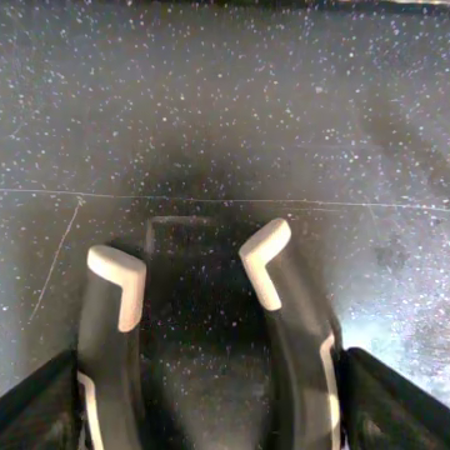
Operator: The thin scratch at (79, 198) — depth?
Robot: 9.4 centimeters.
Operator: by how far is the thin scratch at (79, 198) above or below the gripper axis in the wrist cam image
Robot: 3.9 centimeters up.
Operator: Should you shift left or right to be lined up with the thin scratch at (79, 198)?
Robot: Left.
